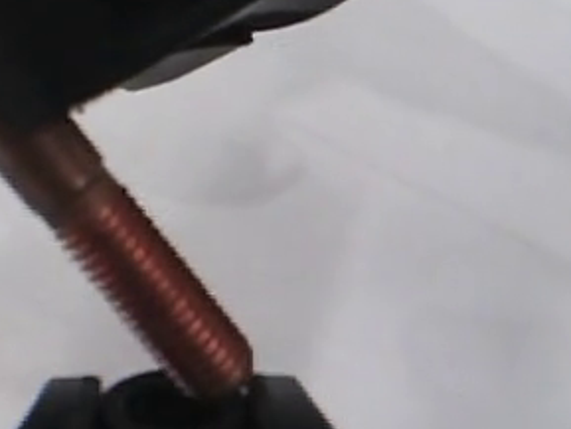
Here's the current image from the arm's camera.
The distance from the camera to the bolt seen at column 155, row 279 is ninety-nine millimetres.
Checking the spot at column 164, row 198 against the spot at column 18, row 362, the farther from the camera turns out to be the spot at column 164, row 198.
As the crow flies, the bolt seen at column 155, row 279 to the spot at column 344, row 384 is two hundred twenty-five millimetres.
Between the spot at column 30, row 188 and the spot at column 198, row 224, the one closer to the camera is the spot at column 30, row 188.
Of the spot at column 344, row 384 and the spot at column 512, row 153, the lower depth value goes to the spot at column 344, row 384.
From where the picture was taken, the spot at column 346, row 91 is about four hundred sixty-one millimetres away.
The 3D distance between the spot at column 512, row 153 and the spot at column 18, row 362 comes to two hundred eighty-four millimetres.
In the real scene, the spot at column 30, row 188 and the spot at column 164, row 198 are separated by two hundred fifty-two millimetres, point to point.
